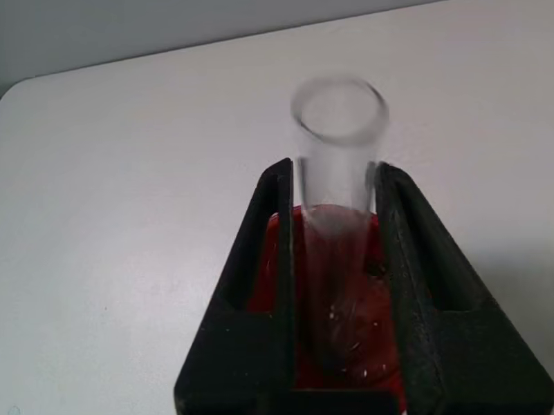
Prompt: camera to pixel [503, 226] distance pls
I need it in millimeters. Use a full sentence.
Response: Pixel [503, 226] has a depth from the camera of 232 mm.

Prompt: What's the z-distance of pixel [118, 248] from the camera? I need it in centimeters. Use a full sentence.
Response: From where the picture was taken, pixel [118, 248] is about 30.0 cm away.

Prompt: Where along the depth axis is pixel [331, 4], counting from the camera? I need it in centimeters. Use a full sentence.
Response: The distance from the camera to pixel [331, 4] is 28.1 cm.

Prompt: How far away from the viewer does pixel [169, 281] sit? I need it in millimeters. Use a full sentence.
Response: Pixel [169, 281] lies at roughly 283 mm from the camera.

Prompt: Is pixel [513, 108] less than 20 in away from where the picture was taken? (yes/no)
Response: Yes.

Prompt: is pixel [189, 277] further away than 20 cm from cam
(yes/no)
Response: Yes.

